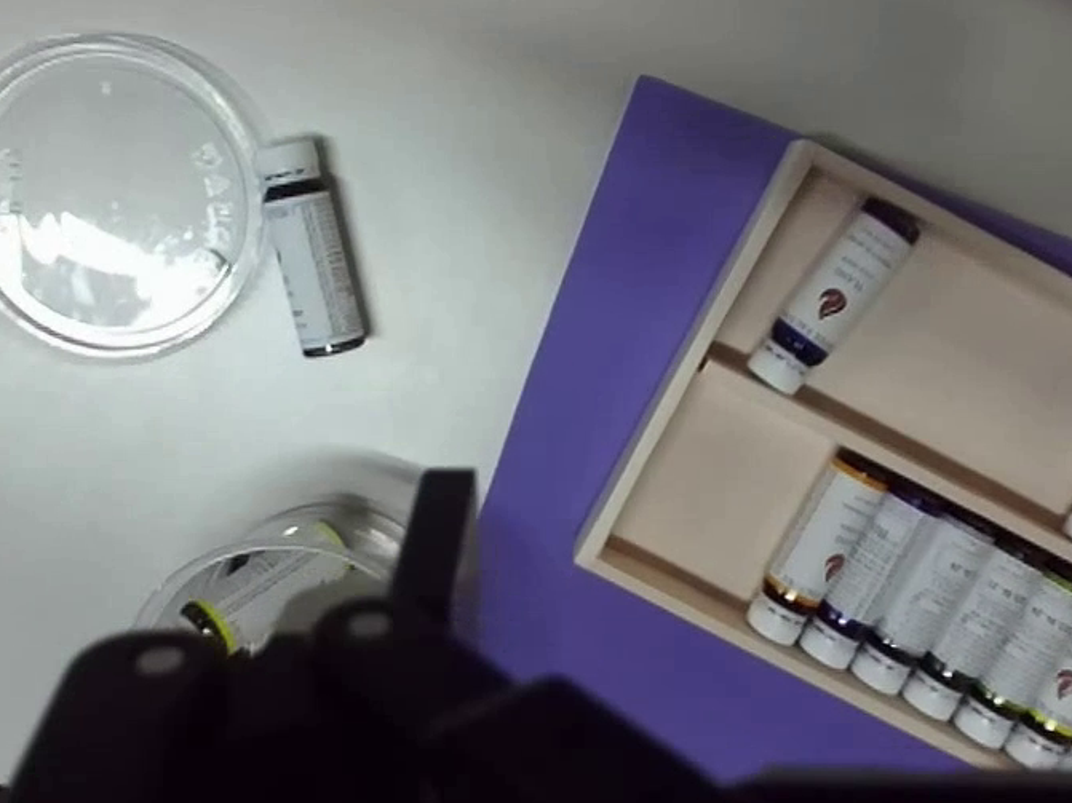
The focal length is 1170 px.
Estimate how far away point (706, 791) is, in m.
0.086
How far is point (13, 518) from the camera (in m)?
0.463
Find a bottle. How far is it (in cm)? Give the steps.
Position in the image: (297, 205)
Edge pixels: (283, 143), (336, 353)
Span in the image = √((336 − 283)² + (353 − 143)²) = 217 px
True span ≈ 8.0 cm
Depth = focal length × true span ÷ span in the image = 1170 × 8.0 ÷ 217 = 43.1 cm
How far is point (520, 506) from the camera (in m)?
0.471
